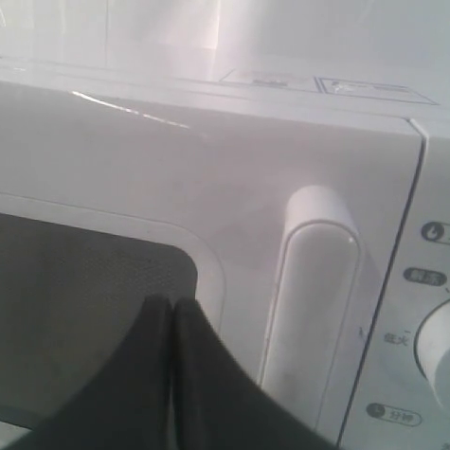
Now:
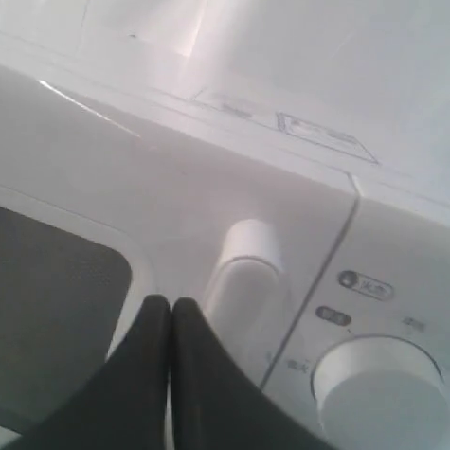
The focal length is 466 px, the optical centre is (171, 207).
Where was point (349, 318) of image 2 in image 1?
[443, 276]
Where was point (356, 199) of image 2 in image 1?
[422, 141]
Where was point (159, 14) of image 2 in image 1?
[181, 17]
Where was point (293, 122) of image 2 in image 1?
[334, 83]
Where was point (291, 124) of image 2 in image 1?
[332, 85]
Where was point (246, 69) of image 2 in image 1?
[279, 51]
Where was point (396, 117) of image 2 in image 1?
out of view
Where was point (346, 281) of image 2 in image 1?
[431, 235]
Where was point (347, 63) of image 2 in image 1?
[385, 21]
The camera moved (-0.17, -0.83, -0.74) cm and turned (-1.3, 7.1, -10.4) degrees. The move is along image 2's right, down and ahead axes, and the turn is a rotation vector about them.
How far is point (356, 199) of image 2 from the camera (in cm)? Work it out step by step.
Same point in image 1: (422, 141)
Lens distortion: small
With the camera's turn undone = (422, 141) rotated by (1.3, -7.1, 10.4) degrees = (361, 173)
Disparity in y = 173 − 199 = -26 px
Pixels from centre = 173 − 207 = -34 px
Depth = (focal length × move down − pixels from centre × move ahead) / disparity = (466 × (-0.83) − (-34) × (-0.74)) / (-26) = (-386.78 − 25.16) / (-26) = -411.94 / (-26) = 15.8 cm
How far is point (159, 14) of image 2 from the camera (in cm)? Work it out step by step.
Same point in image 1: (181, 17)
Lens distortion: small
With the camera's turn undone = (181, 17) rotated by (1.3, -7.1, 10.4) degrees = (159, 4)
Disparity in y = 4 − 14 = -10 px
Pixels from centre = 4 − 207 = -203 px
Depth = (focal length × move down − pixels from centre × move ahead) / disparity = (466 × (-0.83) − (-203) × (-0.74)) / (-10) = (-386.78 − 150.22) / (-10) = -537 / (-10) = 53.7 cm
